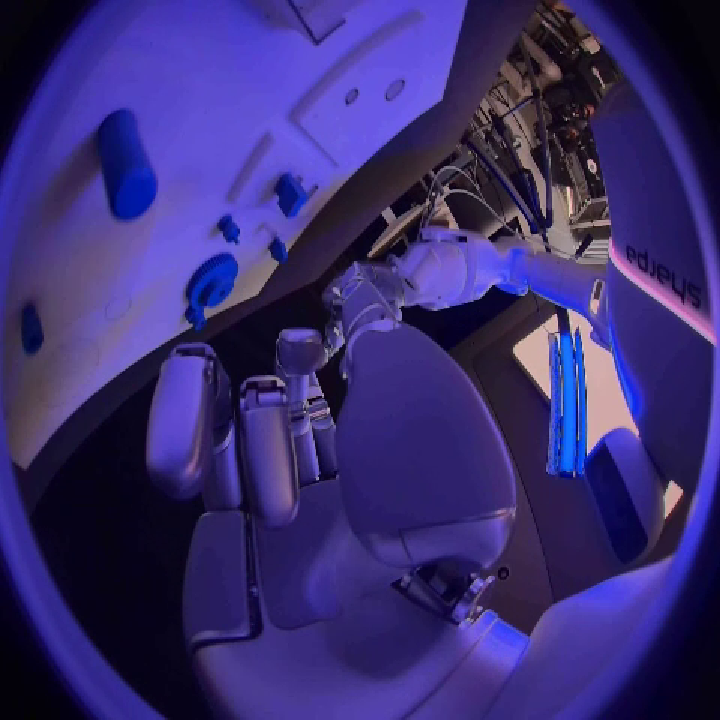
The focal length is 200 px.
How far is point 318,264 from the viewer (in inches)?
22.48

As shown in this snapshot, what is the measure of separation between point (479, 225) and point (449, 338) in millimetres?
1902

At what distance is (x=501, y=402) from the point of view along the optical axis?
5.662 ft

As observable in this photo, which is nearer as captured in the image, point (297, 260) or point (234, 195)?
point (234, 195)

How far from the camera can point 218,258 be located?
157mm

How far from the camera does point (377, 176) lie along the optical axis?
11.37 inches

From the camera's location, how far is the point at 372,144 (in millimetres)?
187

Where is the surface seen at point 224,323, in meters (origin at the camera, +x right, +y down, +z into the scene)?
(-0.243, -0.055, 0.328)

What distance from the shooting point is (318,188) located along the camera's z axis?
0.644 feet

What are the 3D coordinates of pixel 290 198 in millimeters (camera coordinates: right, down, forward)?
(-50, -101, 135)

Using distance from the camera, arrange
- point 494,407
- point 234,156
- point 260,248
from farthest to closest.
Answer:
point 494,407 > point 260,248 > point 234,156

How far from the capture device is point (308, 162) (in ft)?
0.469

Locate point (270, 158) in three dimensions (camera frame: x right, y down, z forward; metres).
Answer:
(-0.058, -0.113, 0.107)

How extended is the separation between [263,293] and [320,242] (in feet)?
0.487

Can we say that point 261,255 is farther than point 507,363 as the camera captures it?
No

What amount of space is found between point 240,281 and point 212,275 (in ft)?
0.301

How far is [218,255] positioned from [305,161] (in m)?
0.106

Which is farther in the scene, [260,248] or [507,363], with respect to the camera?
[507,363]

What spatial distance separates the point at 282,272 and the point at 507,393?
88.25 inches

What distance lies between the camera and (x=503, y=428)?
154.2 cm

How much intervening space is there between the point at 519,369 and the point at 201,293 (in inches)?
101.81

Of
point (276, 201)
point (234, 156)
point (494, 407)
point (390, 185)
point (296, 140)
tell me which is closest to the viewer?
point (234, 156)

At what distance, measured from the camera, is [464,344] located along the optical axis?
2.749 metres
